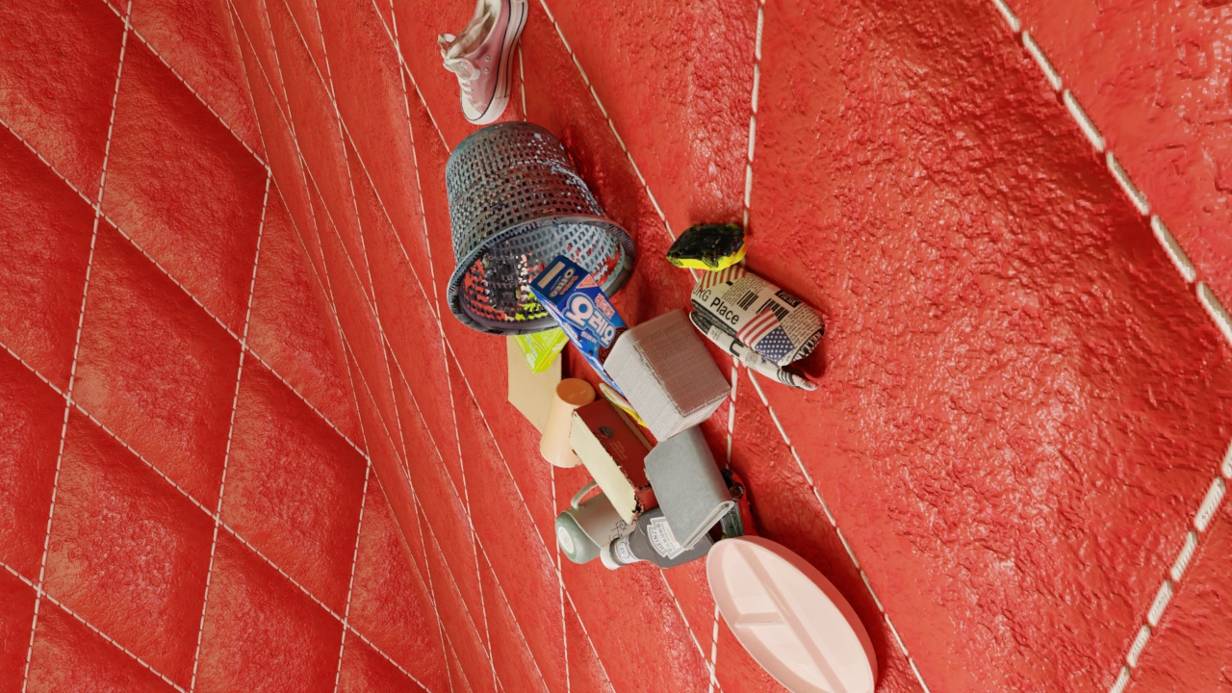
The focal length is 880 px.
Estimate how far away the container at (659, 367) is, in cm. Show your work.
Opposite edges: (634, 326), (697, 425)
Physical size: about 13.3 cm
Size in pixels = sqrt((697 - 634)^2 + (425 - 326)^2) = 117 px
Depth = focal length * physical size / size in pixels = 880 * 13.3 / 117 = 100.0 cm
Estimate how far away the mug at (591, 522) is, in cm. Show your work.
Opposite edges: (559, 548), (611, 503)
Physical size: about 10.0 cm
Size in pixels = sqrt((611 - 559)^2 + (548 - 503)^2) = 69 px
Depth = focal length * physical size / size in pixels = 880 * 10.0 / 69 = 127.5 cm
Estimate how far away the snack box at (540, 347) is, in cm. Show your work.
Opposite edges: (525, 358), (567, 335)
Physical size: about 6.8 cm
Size in pixels = sqrt((567 - 525)^2 + (358 - 335)^2) = 48 px
Depth = focal length * physical size / size in pixels = 880 * 6.8 / 48 = 124.7 cm
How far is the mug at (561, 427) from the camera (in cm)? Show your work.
Opposite edges: (576, 378), (557, 467)
Physical size: about 13.4 cm
Size in pixels = sqrt((576 - 557)^2 + (467 - 378)^2) = 91 px
Depth = focal length * physical size / size in pixels = 880 * 13.4 / 91 = 129.6 cm
